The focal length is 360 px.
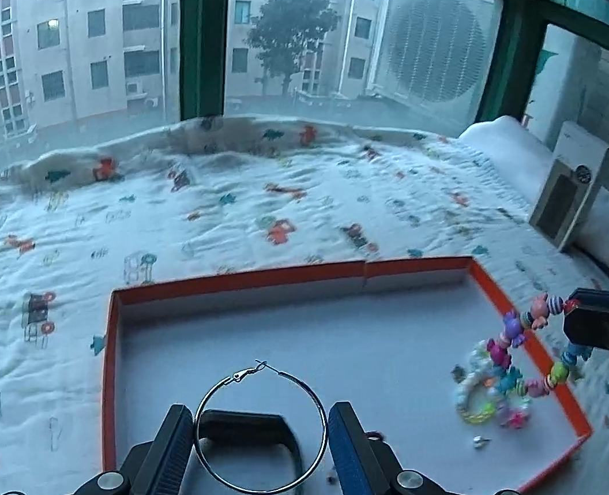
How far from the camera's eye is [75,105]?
1.149 ft

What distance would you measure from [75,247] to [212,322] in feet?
0.51

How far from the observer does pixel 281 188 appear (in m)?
0.39

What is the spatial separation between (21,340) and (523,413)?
0.37 meters

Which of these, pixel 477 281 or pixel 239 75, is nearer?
pixel 477 281

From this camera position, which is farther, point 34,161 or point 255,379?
point 34,161

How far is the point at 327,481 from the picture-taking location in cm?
15.6

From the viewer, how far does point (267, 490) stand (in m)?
0.15

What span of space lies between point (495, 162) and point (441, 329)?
0.46m

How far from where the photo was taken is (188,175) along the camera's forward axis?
14.52 inches

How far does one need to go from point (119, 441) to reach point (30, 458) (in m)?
0.06

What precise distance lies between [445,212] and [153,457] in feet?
1.38

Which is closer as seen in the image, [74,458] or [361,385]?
[74,458]

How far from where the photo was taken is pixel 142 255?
0.28 m

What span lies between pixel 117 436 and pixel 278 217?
25.0 cm

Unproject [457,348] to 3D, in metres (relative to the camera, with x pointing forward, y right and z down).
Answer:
(0.248, 0.119, 0.072)

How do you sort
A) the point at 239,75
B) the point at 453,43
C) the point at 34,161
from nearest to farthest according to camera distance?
1. the point at 34,161
2. the point at 239,75
3. the point at 453,43

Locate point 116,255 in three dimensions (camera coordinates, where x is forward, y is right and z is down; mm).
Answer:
(272, -159, 2)

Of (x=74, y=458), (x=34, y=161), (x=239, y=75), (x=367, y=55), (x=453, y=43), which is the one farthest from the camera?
(x=453, y=43)

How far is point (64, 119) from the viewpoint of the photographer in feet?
1.16

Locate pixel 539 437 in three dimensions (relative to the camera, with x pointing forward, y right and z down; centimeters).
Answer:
(19.1, 17.9, 12.4)

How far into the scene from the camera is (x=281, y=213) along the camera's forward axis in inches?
14.03

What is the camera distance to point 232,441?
0.16 metres
